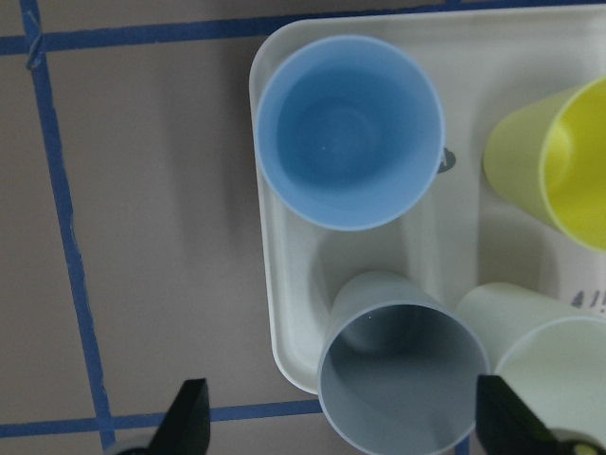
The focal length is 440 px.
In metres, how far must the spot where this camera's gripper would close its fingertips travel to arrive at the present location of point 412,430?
0.07

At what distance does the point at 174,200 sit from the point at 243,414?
5.70 inches

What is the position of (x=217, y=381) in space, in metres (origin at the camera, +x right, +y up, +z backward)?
(-0.056, -0.097, -0.280)

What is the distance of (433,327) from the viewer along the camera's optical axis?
244mm

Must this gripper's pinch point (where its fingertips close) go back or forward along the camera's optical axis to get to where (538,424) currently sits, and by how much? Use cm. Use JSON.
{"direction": "back", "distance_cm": 4.7}

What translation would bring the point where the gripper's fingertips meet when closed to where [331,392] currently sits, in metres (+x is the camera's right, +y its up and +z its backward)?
(0.000, -0.021, -0.050)

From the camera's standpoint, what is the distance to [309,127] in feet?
0.80

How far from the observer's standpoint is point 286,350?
10.75 inches

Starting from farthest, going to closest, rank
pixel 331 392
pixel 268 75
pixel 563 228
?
pixel 268 75 → pixel 331 392 → pixel 563 228

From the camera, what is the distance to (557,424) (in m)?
0.22

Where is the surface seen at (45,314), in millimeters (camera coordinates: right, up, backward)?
(-160, -52, -270)

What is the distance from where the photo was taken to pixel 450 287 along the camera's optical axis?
26.5 cm

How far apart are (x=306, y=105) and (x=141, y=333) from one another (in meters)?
0.17

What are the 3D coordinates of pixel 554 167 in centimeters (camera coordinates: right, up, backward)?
(14.0, 3.5, -24.7)

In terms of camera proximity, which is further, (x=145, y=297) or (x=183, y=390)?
(x=145, y=297)

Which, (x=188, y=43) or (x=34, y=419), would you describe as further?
(x=34, y=419)

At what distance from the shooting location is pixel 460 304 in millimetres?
264

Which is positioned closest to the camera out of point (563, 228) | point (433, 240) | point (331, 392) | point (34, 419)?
point (563, 228)

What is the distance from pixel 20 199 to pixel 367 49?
0.700ft

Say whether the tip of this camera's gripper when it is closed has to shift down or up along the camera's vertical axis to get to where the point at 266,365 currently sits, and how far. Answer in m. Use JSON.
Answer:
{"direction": "down", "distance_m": 0.029}

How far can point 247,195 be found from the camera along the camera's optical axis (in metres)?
0.26

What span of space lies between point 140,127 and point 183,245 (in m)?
0.07

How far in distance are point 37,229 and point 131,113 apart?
9.0 cm

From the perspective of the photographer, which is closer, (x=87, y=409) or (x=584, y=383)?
(x=584, y=383)

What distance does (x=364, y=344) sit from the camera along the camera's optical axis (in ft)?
0.88

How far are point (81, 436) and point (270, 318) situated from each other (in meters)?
0.15

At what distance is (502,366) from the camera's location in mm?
193
